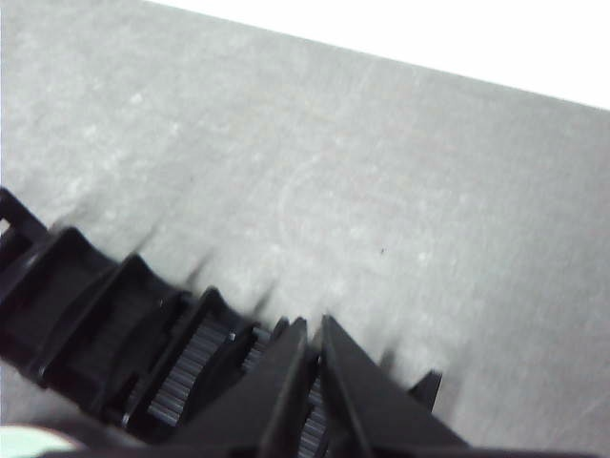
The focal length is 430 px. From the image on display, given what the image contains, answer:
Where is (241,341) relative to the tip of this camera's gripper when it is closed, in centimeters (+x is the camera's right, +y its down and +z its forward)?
(-5.9, 6.3, 22.6)

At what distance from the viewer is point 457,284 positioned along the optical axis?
1.294 feet

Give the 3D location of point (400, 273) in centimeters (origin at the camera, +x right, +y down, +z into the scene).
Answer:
(8.3, 4.3, 40.3)

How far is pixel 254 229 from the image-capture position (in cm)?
43.8

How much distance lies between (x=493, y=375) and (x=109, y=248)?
1.220ft

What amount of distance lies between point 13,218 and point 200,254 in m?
0.168

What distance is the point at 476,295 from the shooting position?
388 mm

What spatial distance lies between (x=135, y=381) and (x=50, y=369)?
60mm

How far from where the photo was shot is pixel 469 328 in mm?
371

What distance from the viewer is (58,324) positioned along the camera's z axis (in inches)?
14.46

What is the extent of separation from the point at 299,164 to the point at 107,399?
293 mm

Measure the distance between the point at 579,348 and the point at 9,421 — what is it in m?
0.466

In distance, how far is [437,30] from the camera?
1.762ft

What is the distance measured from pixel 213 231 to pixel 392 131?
23.9 centimetres

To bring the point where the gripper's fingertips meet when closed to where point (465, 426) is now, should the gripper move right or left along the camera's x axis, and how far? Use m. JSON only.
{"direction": "right", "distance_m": 0.115}

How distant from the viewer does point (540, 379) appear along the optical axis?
0.345 meters

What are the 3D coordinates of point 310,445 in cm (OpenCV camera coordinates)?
(-0.2, 15.9, 31.6)

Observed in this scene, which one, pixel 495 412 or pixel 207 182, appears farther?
pixel 207 182

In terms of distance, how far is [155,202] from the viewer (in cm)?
46.3

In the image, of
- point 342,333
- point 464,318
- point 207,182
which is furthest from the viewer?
point 207,182

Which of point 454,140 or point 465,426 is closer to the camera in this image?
point 465,426

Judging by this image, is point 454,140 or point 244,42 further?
point 244,42

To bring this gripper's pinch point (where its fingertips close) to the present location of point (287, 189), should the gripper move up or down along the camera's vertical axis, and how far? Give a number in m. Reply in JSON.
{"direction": "up", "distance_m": 0.071}

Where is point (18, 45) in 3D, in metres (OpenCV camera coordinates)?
(-0.438, -0.271, 0.638)

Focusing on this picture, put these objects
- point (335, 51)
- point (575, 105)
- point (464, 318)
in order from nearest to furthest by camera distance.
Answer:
point (464, 318), point (575, 105), point (335, 51)

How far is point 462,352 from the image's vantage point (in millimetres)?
360

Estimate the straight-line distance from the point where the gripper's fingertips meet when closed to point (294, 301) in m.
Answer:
0.272
